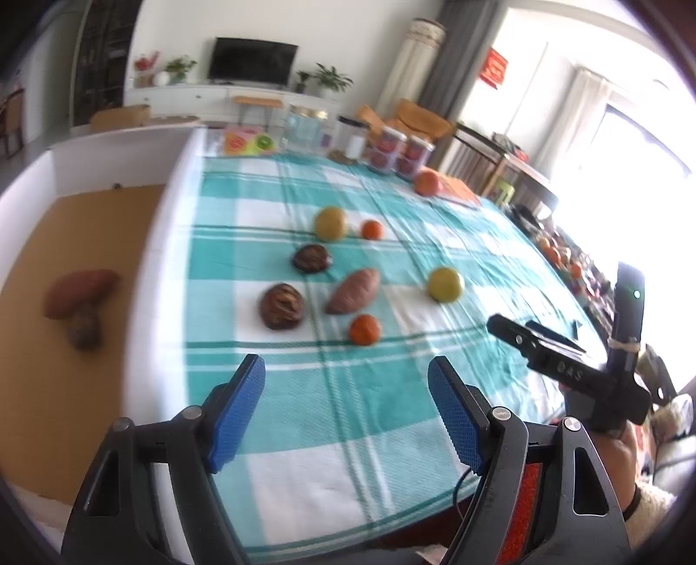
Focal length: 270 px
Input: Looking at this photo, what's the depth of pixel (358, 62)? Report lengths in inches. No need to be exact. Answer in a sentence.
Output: In this image, the depth of pixel (358, 62) is roughly 84 in.
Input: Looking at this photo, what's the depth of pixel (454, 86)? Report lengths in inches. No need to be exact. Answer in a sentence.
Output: In this image, the depth of pixel (454, 86) is roughly 76 in.
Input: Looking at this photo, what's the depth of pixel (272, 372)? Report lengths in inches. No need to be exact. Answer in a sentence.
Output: In this image, the depth of pixel (272, 372) is roughly 9 in.
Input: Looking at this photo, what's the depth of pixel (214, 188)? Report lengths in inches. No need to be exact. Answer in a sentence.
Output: In this image, the depth of pixel (214, 188) is roughly 15 in.
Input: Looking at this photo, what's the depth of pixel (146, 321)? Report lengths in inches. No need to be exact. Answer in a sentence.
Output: In this image, the depth of pixel (146, 321) is roughly 4 in.
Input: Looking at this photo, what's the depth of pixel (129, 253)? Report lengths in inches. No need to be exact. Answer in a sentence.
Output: In this image, the depth of pixel (129, 253) is roughly 9 in.
